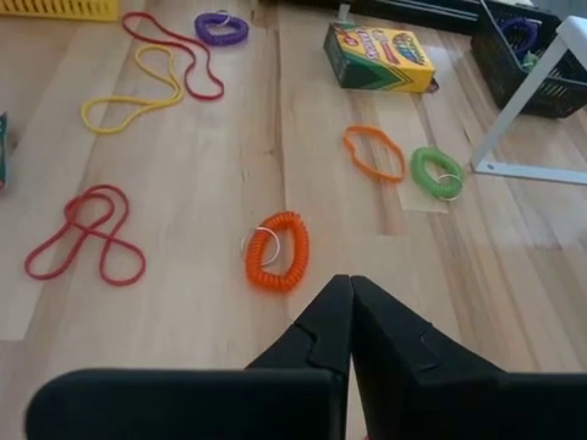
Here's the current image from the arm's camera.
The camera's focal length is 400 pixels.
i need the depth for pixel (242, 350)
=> 22.4 centimetres
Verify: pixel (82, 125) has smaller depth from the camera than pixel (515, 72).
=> yes
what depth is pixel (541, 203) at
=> 34.1 centimetres
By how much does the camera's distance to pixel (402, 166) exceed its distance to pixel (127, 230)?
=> 7.9 centimetres
